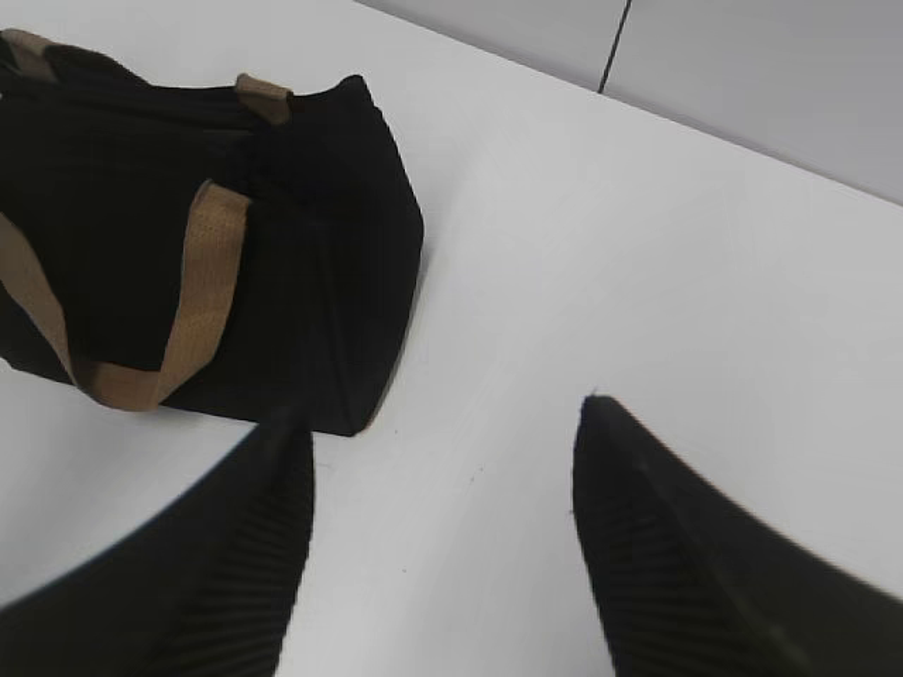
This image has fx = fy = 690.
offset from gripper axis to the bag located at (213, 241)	Left 10.1 centimeters, then down 2.7 centimeters
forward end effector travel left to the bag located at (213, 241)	20.1 centimeters
